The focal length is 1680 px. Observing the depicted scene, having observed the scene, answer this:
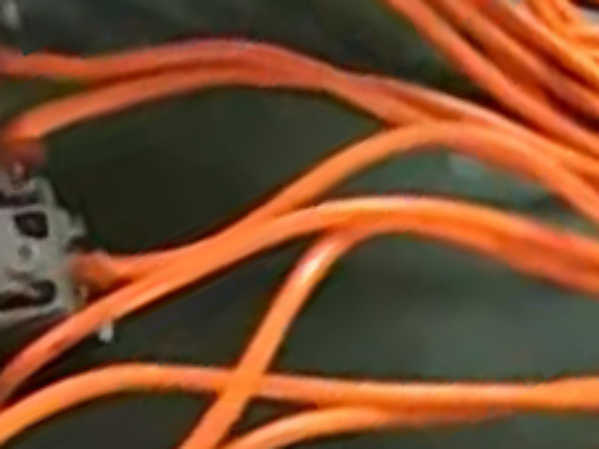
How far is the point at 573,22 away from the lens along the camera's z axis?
418 mm

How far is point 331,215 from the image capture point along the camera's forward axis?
1.077 feet

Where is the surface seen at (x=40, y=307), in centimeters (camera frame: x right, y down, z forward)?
(-5.3, 1.7, 34.2)

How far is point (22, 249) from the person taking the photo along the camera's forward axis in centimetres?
34.2

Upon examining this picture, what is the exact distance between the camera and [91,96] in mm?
349

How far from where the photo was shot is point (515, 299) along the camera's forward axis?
0.396 meters

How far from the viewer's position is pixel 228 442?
32.1cm

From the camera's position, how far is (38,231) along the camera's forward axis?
346 mm

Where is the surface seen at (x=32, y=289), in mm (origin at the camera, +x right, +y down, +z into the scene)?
(-55, 13, 341)

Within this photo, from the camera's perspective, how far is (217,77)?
359 mm

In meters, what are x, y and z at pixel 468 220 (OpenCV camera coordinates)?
(0.033, -0.001, 0.335)

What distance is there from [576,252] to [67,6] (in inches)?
6.14

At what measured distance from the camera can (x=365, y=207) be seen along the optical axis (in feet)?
1.084
